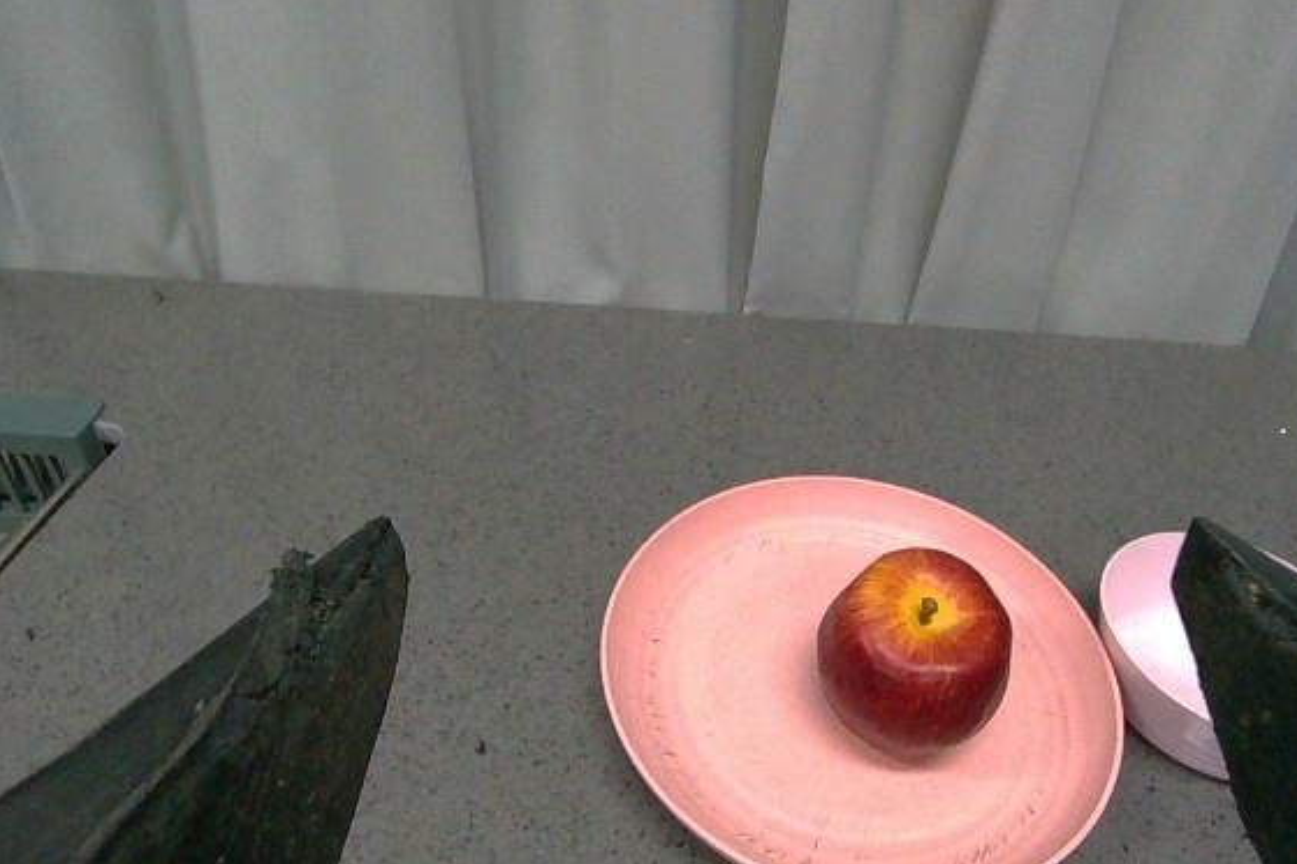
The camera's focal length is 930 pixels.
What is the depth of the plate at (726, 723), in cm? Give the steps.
Physical size ≈ 22.1 cm
Edge pixels: (624, 575), (1101, 813)
Size in the image = √((1101 - 624)² + (813 - 575)²) = 533 px
Depth = focal length · physical size / size in the image = 930 · 22.1 / 533 = 38.6 cm
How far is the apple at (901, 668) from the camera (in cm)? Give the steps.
Physical size ≈ 8.2 cm
Edge pixels: (845, 725), (988, 583)
Size in the image = √((988 - 845)² + (725 - 583)²) = 202 px
Depth = focal length · physical size / size in the image = 930 · 8.2 / 202 = 37.8 cm
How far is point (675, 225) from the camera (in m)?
0.671
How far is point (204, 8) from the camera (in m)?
0.593
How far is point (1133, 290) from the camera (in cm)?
69.0
